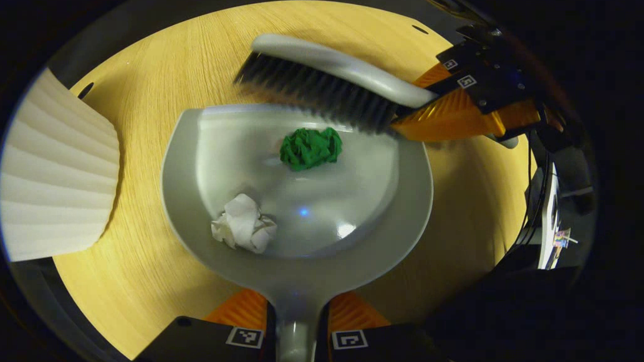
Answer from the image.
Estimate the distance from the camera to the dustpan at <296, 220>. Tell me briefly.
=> The dustpan at <296, 220> sits about 14.2 cm away.
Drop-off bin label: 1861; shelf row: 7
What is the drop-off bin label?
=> The drop-off bin label is 1861.
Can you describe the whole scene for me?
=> A grey dustpan is held over a light, wood-grained table, with one green and one white crumpled piece lying in it. An orange gripper holds a brush with dark bristles over the far edge of the pan. A white ribbed container stands at the left.
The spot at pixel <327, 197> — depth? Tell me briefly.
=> The camera is 14.9 cm from the spot at pixel <327, 197>.
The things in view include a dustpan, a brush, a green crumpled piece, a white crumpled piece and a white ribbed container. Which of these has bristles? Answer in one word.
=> Brush
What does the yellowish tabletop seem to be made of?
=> It seems to be made of wood or a wood-look material.
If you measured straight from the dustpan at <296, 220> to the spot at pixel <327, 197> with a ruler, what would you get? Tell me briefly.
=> Roughly 3.0 cm.
